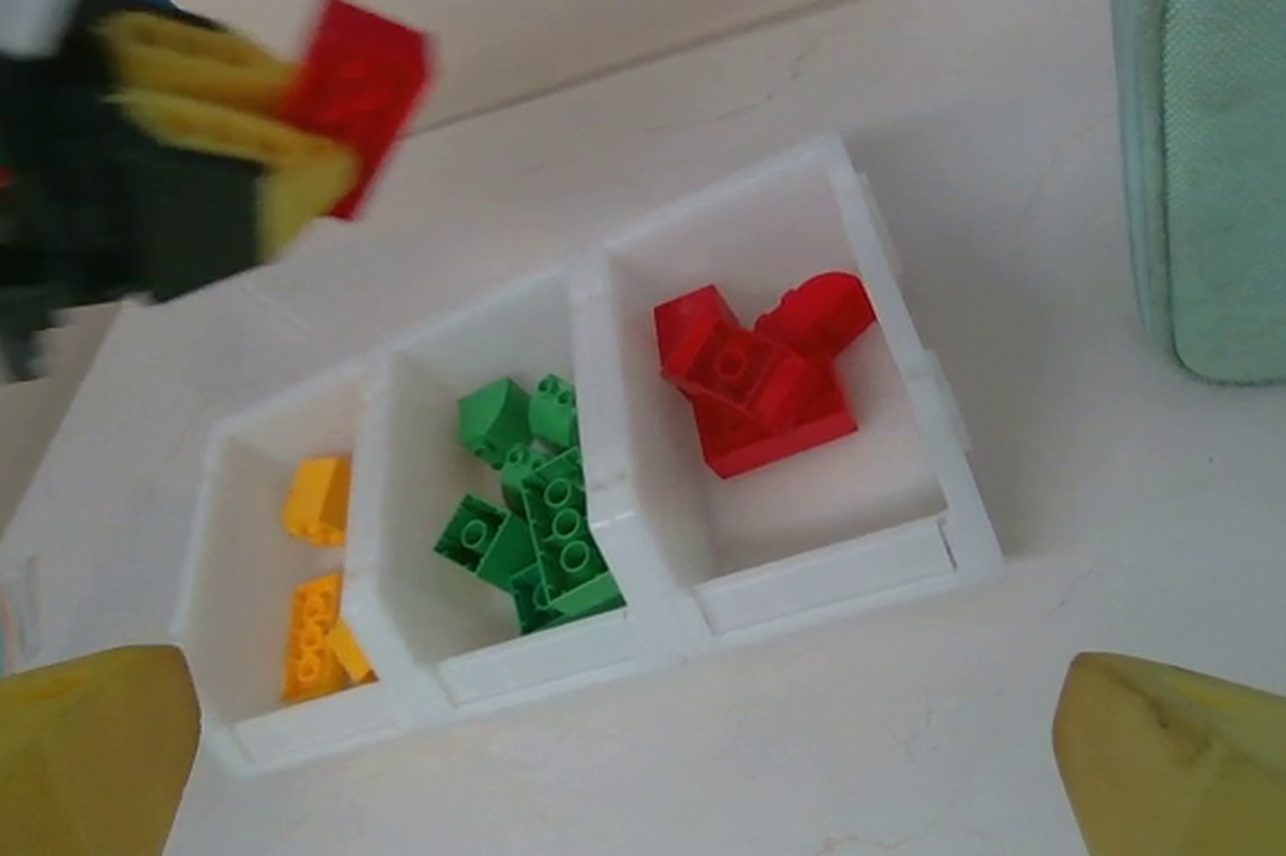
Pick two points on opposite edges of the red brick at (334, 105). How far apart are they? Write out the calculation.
Physical span ≈ 3.2 cm
Endpoints: (292, 88), (403, 134)
Span in pixels = √((403 - 292)² + (134 - 88)²) = 120 px
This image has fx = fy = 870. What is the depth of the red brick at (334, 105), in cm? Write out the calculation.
Depth = focal length × physical span / span in pixels = 870 × 3.2 / 120 = 23.2 cm
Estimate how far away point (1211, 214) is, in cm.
22.7
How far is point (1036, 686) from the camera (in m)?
0.294
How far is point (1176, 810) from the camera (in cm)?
7.6
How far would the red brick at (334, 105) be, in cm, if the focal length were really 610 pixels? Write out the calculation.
Depth = focal length × physical span / span in pixels = 610 × 3.2 / 120 = 16.3 cm
